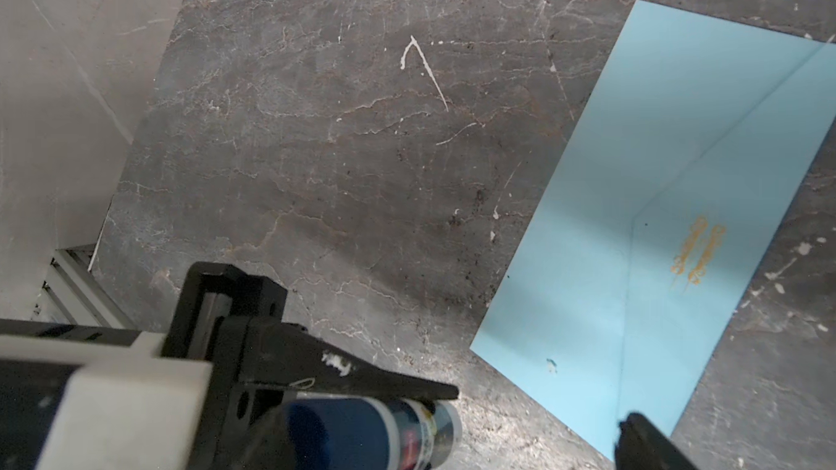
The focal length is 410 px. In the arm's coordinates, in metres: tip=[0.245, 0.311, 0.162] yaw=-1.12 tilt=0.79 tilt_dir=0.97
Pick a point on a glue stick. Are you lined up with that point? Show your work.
Glue stick: pixel (402, 441)
Where the gripper would land, going straight down: (576, 343)
Offset right in the picture ~ -0.027 m
Offset up in the picture ~ -0.012 m
Picture right, in the arm's axes = (cos(yaw), sin(yaw)) = (cos(-1.12), sin(-1.12)) = (0.436, -0.900)
Picture up, in the arm's axes = (-sin(yaw), cos(yaw)) = (0.900, 0.436)
Move = offset right * picture right + offset up * picture up = -0.027 * (0.436, -0.900) + (-0.012) * (0.900, 0.436) = (-0.023, 0.019) m
Target = tip + move = (0.245, 0.311) + (-0.023, 0.019) = (0.222, 0.330) m
Length of the move = sqrt((-0.023)**2 + 0.019**2) = 0.030 m
Lined up (within 0.02 m)? 0.030 >= 0.02, so no
